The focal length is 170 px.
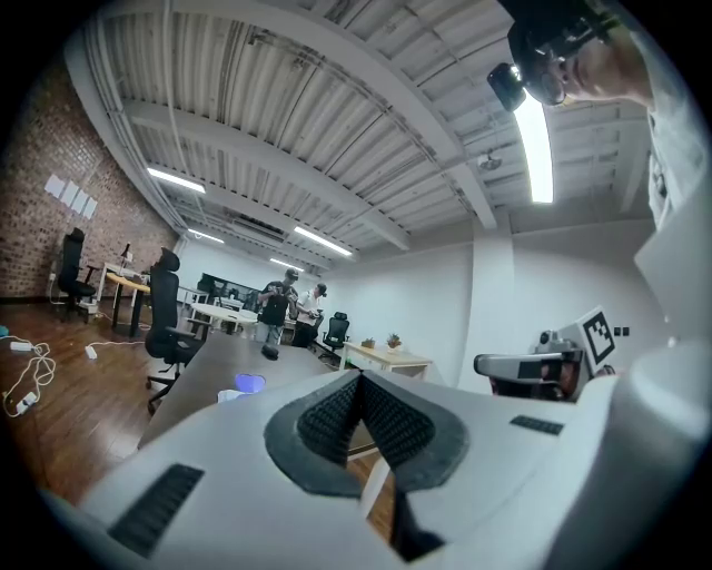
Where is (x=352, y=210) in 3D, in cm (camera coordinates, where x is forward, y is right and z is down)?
(249.9, -9.7, -116.5)

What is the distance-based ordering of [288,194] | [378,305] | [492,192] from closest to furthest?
1. [492,192]
2. [288,194]
3. [378,305]

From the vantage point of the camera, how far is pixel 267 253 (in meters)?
5.299

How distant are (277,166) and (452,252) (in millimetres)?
2927

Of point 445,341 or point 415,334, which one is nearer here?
point 445,341

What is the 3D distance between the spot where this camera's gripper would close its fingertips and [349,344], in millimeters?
2571

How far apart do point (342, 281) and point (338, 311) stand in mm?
898

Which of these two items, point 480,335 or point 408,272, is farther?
point 408,272

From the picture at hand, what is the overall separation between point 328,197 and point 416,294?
2199 millimetres

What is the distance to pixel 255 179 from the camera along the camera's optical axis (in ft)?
8.012

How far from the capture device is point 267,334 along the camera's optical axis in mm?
2132

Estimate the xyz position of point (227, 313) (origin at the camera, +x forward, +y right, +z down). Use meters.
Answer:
(2.057, -1.887, 0.405)

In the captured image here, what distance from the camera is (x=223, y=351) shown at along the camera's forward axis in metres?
0.786

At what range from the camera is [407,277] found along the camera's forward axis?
3.225m

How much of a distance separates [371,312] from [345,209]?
2260 millimetres

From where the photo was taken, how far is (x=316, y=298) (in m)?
2.808

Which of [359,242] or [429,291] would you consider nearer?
[429,291]

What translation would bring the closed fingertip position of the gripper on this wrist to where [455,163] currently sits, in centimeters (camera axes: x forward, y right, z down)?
(115.4, 92.0, -122.2)

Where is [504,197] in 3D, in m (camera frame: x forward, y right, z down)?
(1.720, 2.008, -1.208)

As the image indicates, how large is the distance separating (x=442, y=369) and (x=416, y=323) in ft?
2.865

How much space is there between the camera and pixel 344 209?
249.6cm

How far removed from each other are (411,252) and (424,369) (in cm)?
217.8

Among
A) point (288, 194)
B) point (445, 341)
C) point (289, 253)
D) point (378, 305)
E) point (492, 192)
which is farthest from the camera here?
point (289, 253)

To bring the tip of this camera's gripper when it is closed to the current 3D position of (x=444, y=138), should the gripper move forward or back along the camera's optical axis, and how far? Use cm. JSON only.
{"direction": "forward", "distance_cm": 97.5}

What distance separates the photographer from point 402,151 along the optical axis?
64.22 inches

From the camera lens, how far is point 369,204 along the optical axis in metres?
2.691

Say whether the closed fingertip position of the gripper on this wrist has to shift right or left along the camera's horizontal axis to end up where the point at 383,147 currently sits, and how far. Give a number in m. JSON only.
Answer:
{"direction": "right", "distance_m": 0.283}
